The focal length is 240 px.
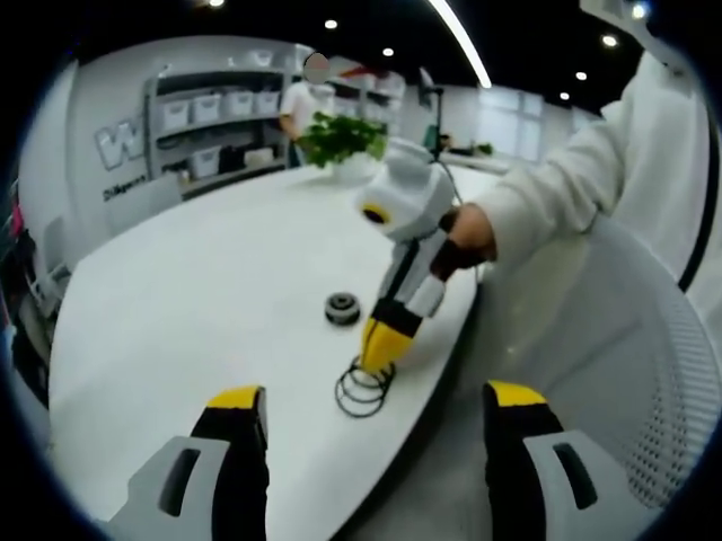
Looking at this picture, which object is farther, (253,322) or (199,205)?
(199,205)

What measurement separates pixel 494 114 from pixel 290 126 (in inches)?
171.28

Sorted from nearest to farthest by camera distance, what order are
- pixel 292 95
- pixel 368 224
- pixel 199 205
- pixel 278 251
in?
pixel 278 251
pixel 368 224
pixel 199 205
pixel 292 95

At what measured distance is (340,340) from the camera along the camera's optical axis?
25.2cm

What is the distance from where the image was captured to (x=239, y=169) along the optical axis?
1.948m

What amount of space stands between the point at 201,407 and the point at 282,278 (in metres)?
0.223

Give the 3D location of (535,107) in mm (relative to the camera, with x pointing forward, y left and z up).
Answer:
(2996, -3298, 3379)

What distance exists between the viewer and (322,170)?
1.205m

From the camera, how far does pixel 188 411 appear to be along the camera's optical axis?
155mm

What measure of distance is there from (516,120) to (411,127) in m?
2.325

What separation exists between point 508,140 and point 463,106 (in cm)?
119.3

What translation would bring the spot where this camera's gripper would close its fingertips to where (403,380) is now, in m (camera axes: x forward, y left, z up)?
(0.096, -0.028, -0.040)

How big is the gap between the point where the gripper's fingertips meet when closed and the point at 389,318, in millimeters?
79

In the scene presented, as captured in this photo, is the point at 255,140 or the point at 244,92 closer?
the point at 244,92

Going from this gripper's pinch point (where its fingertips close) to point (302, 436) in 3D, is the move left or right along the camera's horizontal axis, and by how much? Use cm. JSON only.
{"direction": "left", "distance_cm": 5.8}

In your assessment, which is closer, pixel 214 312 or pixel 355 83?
pixel 214 312

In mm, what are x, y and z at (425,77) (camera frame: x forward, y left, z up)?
(1569, -509, 1815)

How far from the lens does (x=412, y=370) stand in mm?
222

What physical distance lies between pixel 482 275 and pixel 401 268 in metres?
0.207

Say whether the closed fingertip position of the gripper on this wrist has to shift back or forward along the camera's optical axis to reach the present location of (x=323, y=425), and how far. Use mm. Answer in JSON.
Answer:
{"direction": "forward", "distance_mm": 55}

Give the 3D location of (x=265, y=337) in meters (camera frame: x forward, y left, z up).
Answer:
(0.248, 0.118, -0.069)

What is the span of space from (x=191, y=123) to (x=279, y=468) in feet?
7.833

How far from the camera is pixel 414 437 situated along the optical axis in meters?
0.171

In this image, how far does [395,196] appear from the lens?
179 mm

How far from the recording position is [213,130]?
185.1 centimetres

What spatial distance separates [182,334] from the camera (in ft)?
0.770

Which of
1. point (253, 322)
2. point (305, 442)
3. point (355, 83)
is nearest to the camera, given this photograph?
point (305, 442)
